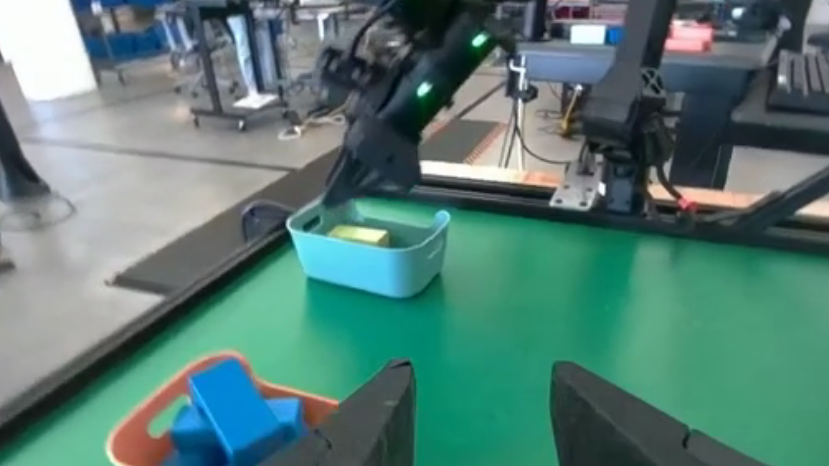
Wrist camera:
(1) Which way should I slide the picture under the crop box to centre the orange tray at (139,450), right or left?
Solution: right
(2) If you pull the dark blue block at (194,435) toward the centre of the photo, on which side of it are you, left or right?
Solution: right
